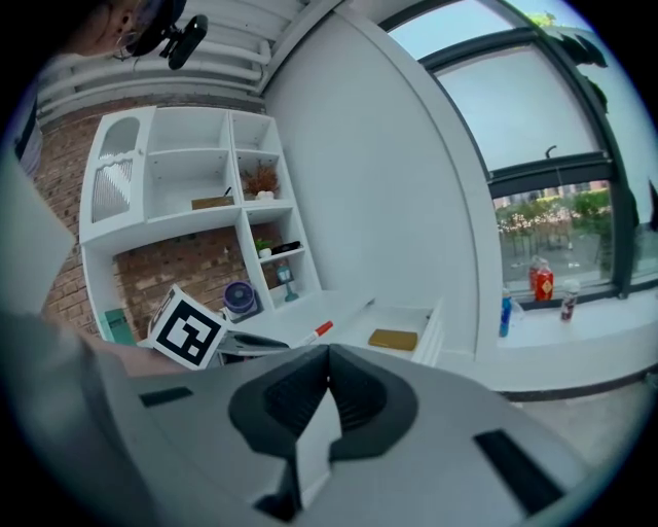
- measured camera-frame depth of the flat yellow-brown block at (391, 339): 438 mm.
